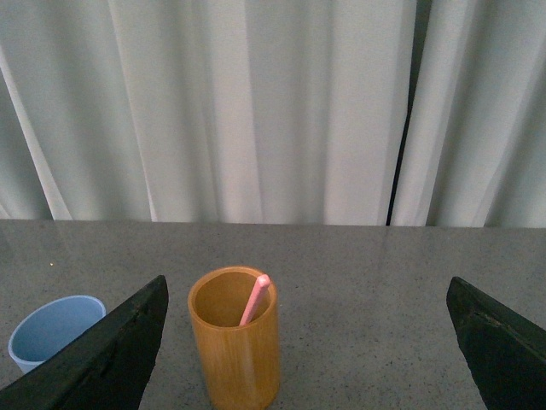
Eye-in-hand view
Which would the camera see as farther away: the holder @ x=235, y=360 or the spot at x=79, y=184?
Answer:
Between the holder @ x=235, y=360 and the spot at x=79, y=184, the more distant from the lens is the spot at x=79, y=184.
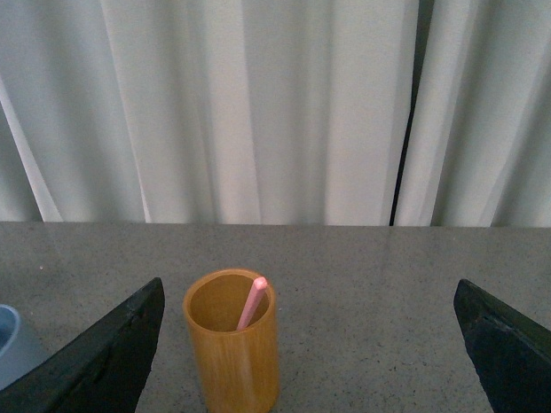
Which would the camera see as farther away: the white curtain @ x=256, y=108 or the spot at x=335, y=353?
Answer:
Between the white curtain @ x=256, y=108 and the spot at x=335, y=353, the more distant from the lens is the white curtain @ x=256, y=108.
